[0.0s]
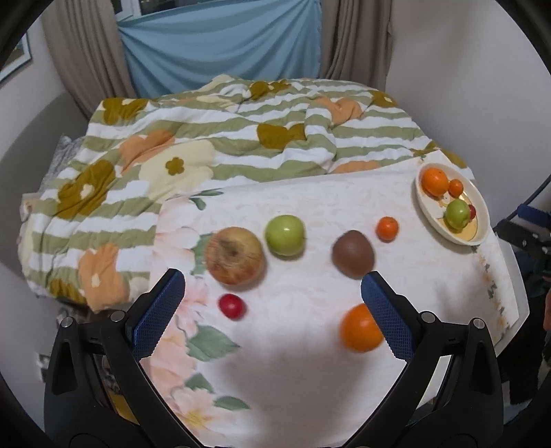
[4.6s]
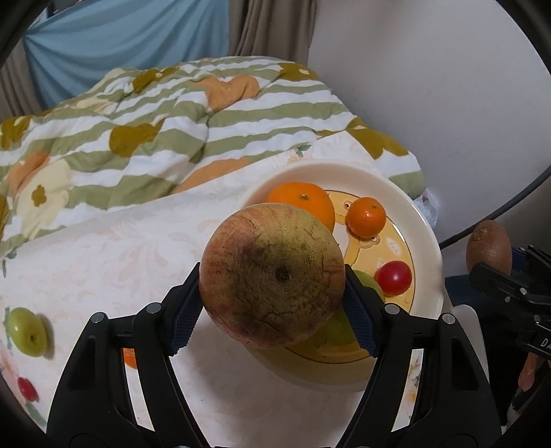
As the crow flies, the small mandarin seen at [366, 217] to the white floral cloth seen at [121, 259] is 224 mm.
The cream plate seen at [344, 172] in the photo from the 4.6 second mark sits 199 mm from the camera.
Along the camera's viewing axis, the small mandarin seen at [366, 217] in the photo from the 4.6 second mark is 169 mm out.
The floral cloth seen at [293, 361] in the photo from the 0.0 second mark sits 205 mm from the camera.
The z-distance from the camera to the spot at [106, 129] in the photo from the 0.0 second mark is 703 mm.
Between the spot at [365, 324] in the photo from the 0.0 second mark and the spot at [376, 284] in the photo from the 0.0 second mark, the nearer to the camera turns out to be the spot at [376, 284] in the photo from the 0.0 second mark.
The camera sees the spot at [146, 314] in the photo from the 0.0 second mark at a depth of 66 mm.
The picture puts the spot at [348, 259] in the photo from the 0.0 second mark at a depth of 247 mm.
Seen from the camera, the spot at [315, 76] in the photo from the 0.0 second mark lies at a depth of 1326 mm.
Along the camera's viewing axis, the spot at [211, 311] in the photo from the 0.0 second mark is 244 mm out.
